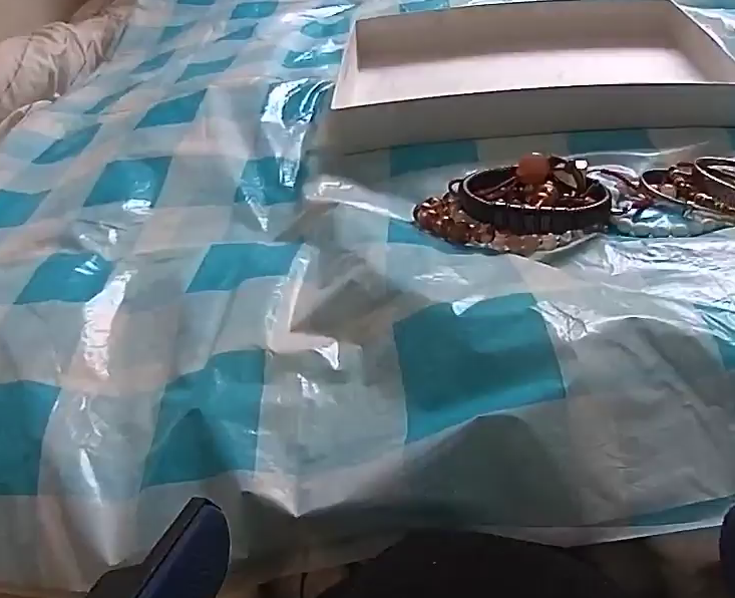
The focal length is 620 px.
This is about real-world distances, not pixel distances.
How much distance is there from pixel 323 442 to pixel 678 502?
123 millimetres

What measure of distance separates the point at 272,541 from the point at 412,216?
19.9 cm

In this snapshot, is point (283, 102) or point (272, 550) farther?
point (283, 102)

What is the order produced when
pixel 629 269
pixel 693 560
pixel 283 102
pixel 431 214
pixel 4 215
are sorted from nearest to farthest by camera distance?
pixel 693 560, pixel 629 269, pixel 431 214, pixel 4 215, pixel 283 102

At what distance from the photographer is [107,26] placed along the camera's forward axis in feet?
2.65

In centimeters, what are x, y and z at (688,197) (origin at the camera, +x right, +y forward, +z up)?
(17.5, 30.5, 5.9)

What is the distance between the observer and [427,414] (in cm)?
21.3

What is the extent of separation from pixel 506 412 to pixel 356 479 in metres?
0.06

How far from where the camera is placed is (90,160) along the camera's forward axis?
1.517ft

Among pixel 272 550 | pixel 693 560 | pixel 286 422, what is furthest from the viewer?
pixel 286 422

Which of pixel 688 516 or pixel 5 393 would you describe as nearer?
pixel 688 516

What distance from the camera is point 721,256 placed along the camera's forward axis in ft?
0.80

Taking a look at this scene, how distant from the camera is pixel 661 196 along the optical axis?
1.006 ft

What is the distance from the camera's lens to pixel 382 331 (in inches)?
9.62

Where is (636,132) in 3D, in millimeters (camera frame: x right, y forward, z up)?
(174, 371, 113)

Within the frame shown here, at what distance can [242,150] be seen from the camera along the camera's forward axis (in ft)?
1.44

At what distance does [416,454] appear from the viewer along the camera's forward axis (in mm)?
201

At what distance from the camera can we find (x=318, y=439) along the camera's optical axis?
220mm

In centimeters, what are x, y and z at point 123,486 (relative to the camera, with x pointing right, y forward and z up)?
(-10.0, 22.7, -7.2)

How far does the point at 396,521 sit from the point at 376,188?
9.01 inches

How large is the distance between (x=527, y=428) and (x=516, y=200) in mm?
171

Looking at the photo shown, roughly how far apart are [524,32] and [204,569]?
52.1 cm

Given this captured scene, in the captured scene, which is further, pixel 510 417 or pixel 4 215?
pixel 4 215
